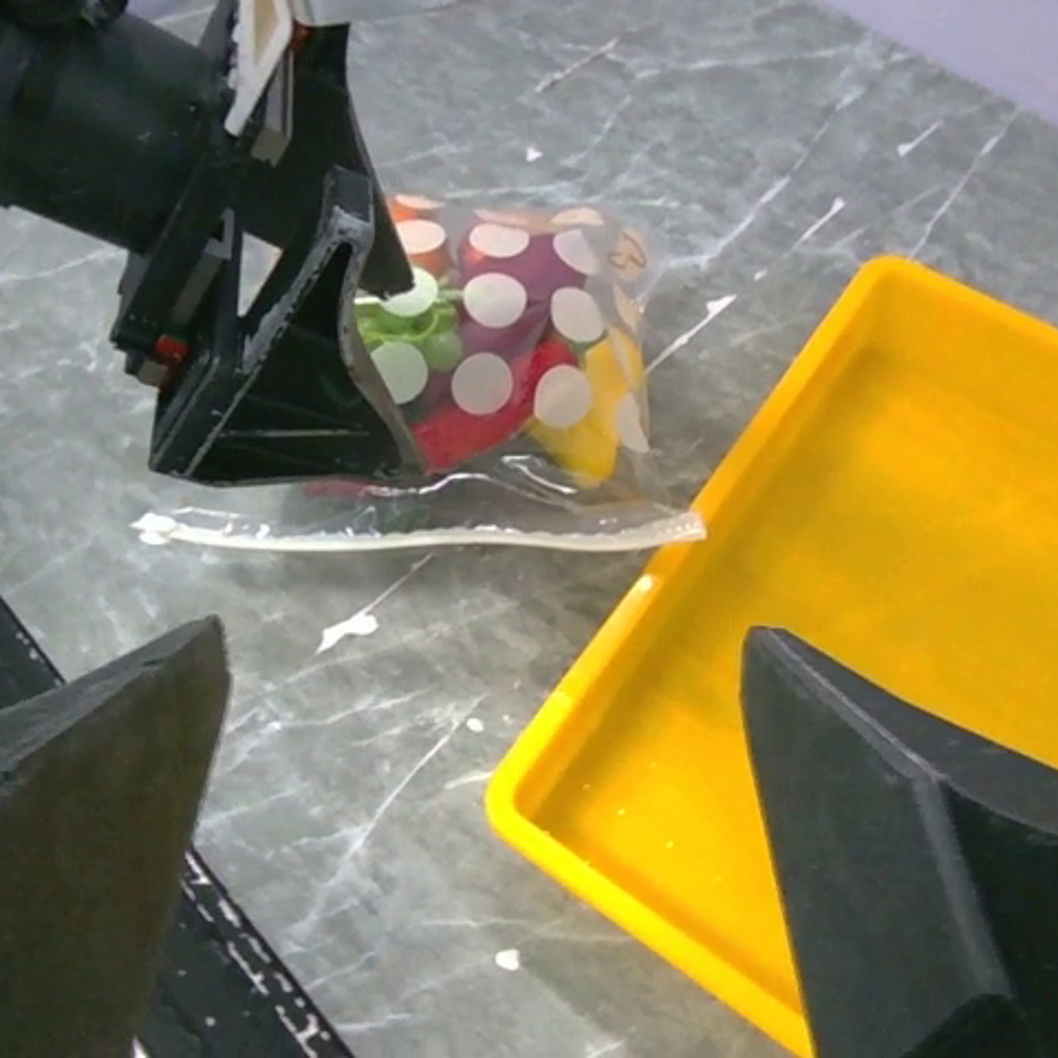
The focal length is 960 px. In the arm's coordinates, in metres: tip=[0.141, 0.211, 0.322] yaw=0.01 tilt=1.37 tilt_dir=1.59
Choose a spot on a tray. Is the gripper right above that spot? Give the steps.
Tray: pixel (1028, 530)
Spot straight below the gripper: (552, 909)
Gap right in the picture ≈ 0.255 m
Gap up in the picture ≈ 0.185 m
Picture right, in the arm's axes = (cos(yaw), sin(yaw)) = (cos(0.01), sin(0.01)) = (1.000, 0.010)
Picture up, in the arm's axes = (-sin(yaw), cos(yaw)) = (-0.010, 1.000)
Move = gap right × picture right + gap up × picture up = 0.255 × (1.000, 0.010) + 0.185 × (-0.010, 1.000) = (0.253, 0.188) m
Goal = tip + move = (0.141, 0.211) + (0.253, 0.188) = (0.394, 0.399) m
Distance to move = √(0.253² + 0.188²) = 0.315 m
Lined up (within 0.02 m)? 0.315 ≥ 0.02, so no
